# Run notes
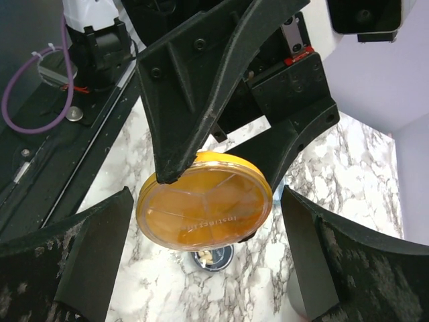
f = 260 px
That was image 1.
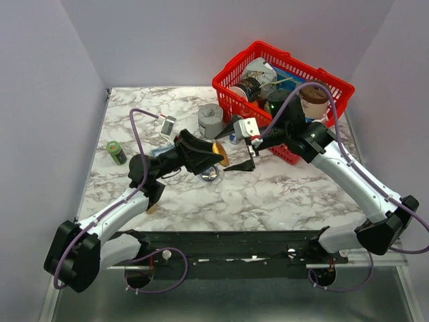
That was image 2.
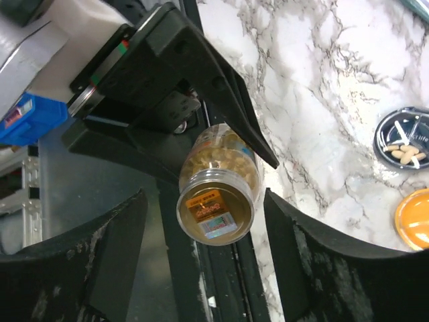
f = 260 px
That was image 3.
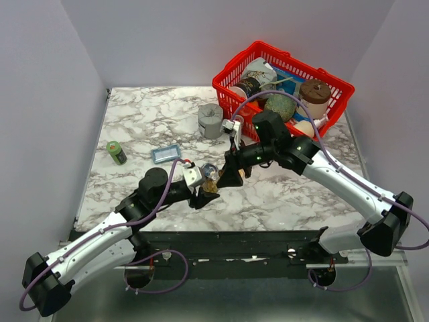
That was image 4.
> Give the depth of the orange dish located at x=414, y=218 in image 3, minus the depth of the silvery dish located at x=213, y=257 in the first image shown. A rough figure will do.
-6 inches
